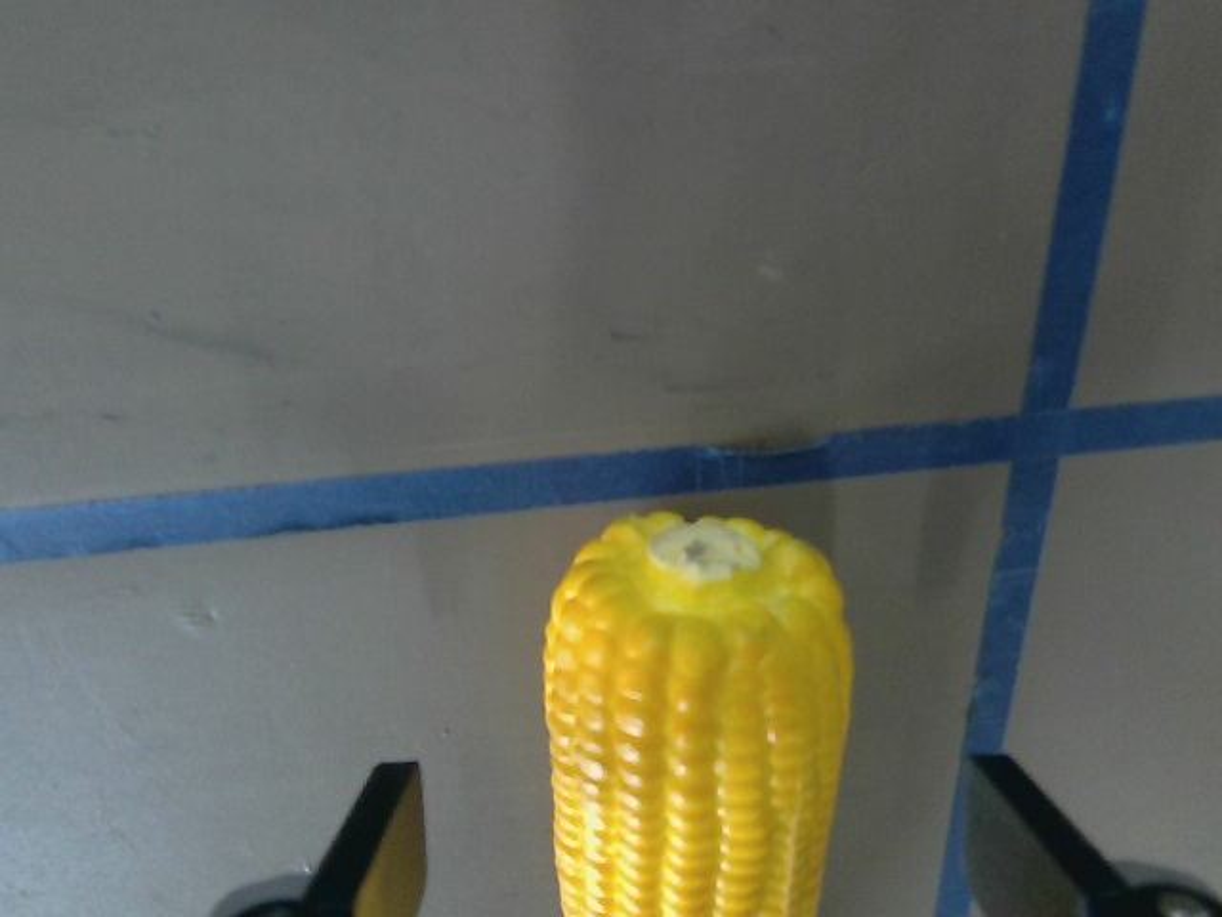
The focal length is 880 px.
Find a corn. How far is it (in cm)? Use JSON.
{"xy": [697, 658], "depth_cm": 12.6}
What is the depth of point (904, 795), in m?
0.205
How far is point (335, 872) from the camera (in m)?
0.113
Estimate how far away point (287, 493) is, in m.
0.152
